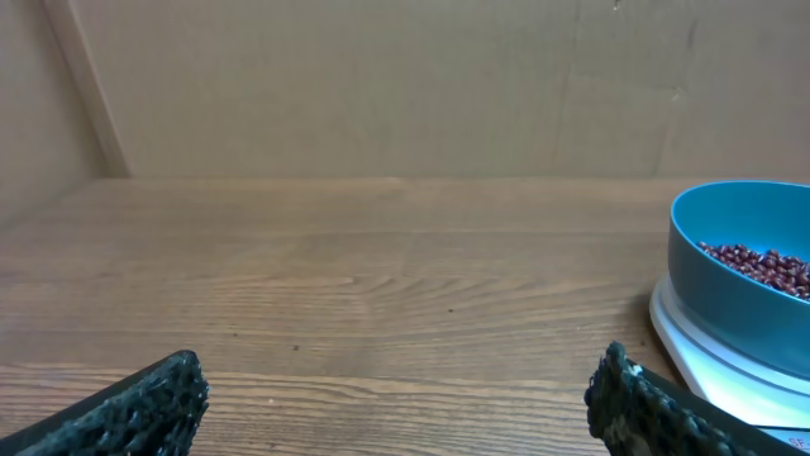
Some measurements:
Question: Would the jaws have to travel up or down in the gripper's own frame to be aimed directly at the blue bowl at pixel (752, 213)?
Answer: down

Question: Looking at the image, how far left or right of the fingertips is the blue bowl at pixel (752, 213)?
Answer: right by 11.1in

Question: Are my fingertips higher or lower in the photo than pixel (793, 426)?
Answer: higher

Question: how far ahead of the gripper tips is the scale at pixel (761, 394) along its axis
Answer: 4.3in

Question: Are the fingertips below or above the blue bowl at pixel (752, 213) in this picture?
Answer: below

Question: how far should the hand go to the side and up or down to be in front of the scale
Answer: right by 8.6in, down by 5.1in

